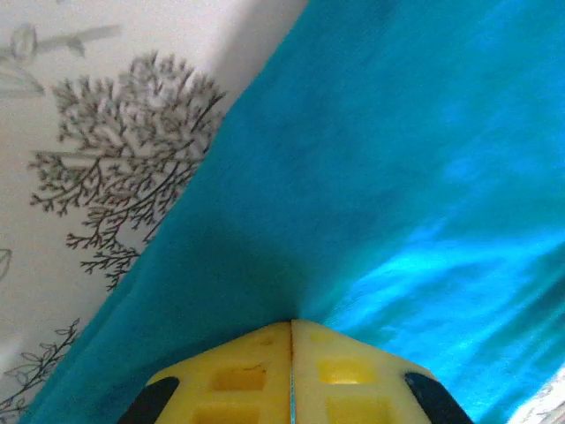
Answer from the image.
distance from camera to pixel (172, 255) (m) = 0.082
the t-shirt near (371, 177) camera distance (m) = 0.092
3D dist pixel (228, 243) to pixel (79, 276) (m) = 0.035
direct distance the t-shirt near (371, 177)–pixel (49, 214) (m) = 0.076
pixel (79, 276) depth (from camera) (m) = 0.080
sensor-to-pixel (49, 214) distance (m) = 0.072
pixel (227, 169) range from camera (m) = 0.079
